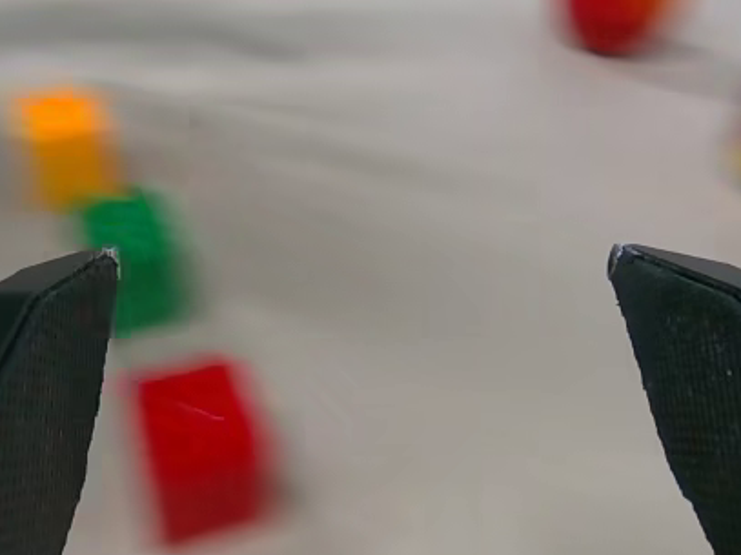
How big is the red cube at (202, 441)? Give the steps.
Physical span ≈ 3.9 cm
Edge pixels: (188, 369), (220, 528)
Apparent span = √((220 - 188)² + (528 - 369)²) = 162 px
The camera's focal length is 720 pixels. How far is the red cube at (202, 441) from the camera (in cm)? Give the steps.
Depth = focal length · physical span / apparent span = 720 · 3.9 / 162 = 17.3 cm
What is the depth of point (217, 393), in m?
0.174
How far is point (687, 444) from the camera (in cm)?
8.3
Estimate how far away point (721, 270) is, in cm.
8.3
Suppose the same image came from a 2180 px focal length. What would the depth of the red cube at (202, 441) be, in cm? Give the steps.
Depth = focal length · physical span / apparent span = 2180 · 3.9 / 162 = 52.5 cm
